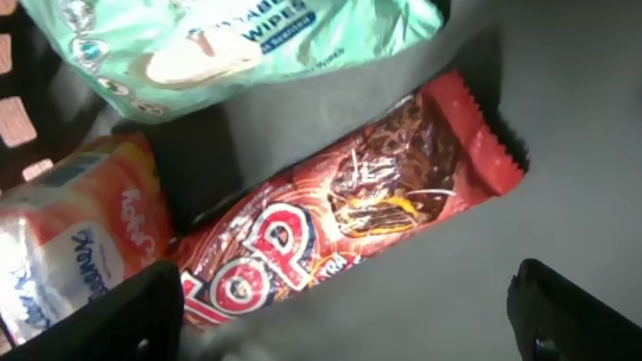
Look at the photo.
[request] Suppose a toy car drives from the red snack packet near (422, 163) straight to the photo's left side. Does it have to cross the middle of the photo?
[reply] yes
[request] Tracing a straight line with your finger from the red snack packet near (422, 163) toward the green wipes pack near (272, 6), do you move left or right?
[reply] left
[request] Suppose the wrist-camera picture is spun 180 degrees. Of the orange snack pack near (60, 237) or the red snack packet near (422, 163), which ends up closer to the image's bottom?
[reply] the red snack packet
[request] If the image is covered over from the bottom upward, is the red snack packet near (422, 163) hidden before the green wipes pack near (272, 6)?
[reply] yes
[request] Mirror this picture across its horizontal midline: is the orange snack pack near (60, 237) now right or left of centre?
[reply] left
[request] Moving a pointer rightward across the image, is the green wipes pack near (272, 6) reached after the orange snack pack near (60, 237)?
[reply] yes
